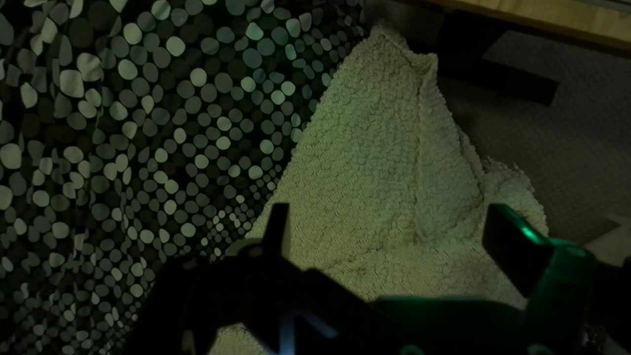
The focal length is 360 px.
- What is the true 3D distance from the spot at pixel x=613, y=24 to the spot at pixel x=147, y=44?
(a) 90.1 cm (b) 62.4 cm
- b
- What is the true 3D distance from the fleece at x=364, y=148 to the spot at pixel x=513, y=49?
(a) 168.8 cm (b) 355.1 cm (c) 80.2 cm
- c
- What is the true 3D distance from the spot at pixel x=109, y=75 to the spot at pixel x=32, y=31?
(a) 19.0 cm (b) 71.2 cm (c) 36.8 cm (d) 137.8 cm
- a
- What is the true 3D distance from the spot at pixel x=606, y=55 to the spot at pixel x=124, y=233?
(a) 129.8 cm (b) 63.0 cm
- a
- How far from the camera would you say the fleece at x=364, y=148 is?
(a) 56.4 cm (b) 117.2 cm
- a
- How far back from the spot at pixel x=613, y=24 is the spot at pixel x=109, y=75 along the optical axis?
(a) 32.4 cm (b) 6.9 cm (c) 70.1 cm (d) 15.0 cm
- d
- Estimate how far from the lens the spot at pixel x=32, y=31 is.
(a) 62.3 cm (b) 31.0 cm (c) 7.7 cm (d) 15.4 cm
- a
